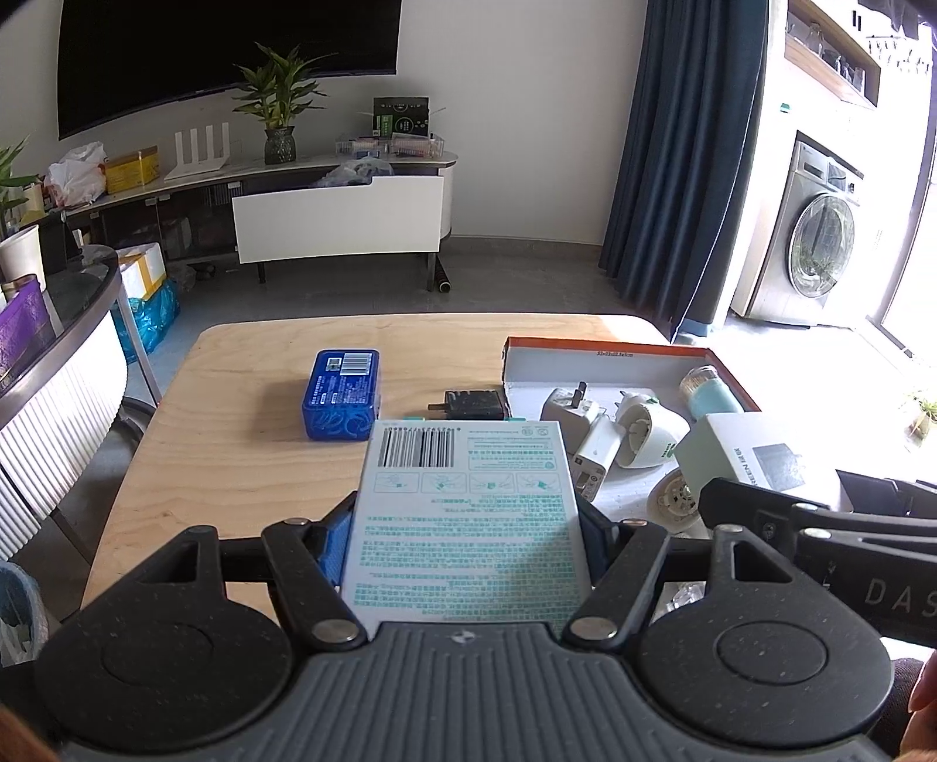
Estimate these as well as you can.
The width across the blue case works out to 5.9 cm.
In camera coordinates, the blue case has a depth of 31.8 cm.
